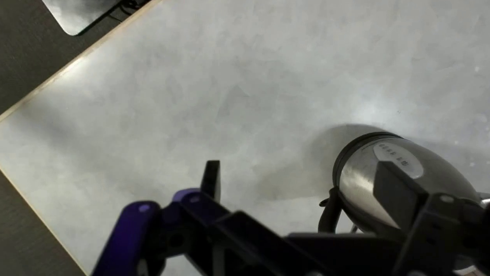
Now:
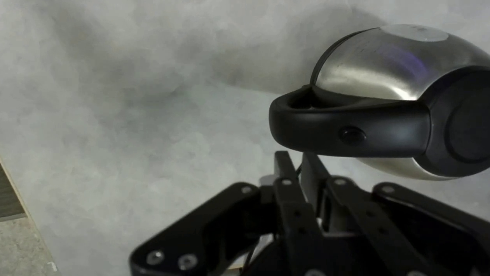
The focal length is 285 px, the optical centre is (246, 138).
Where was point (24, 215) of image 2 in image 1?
out of view
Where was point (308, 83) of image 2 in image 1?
[332, 185]
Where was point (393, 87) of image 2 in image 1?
hidden
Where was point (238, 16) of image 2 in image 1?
[265, 152]
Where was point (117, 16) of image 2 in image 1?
[178, 178]
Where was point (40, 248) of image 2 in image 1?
out of view
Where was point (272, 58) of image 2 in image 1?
[298, 173]
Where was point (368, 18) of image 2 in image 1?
[360, 126]
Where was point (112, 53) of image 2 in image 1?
hidden
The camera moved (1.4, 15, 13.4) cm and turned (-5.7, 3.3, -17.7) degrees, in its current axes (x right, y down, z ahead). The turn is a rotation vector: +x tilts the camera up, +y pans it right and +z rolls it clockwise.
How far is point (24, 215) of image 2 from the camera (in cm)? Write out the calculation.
Match in image 1: out of view, so can't triangulate
Depth by eye ≈ 145.1 cm
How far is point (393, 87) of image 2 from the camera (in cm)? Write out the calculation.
Match in image 1: hidden, so can't triangulate
Depth by eye ≈ 23.2 cm
